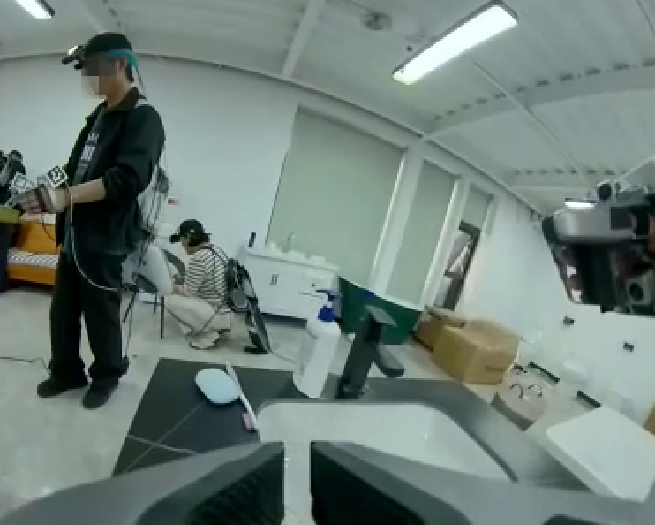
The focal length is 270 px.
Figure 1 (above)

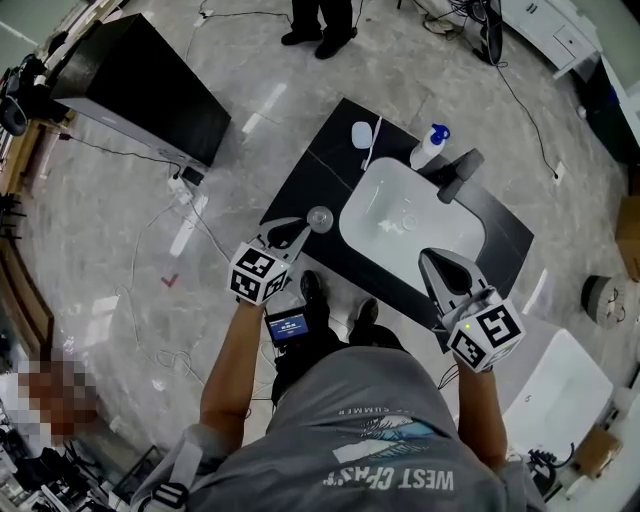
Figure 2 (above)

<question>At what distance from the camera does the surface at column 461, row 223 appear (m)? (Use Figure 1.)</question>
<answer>4.12</answer>
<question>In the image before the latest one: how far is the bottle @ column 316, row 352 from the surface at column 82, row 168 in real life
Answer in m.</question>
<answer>1.13</answer>
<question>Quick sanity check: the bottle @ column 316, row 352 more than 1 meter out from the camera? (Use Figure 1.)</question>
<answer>no</answer>
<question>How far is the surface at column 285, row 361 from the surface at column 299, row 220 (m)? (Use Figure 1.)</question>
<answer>1.77</answer>
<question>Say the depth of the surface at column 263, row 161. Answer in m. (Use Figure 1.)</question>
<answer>2.88</answer>
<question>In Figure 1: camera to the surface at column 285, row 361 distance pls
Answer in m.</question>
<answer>2.00</answer>
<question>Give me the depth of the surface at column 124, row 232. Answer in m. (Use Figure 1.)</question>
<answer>0.92</answer>
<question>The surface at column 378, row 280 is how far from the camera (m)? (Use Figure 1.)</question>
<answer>3.57</answer>
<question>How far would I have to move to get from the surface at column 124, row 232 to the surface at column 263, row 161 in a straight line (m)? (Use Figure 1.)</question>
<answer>2.19</answer>
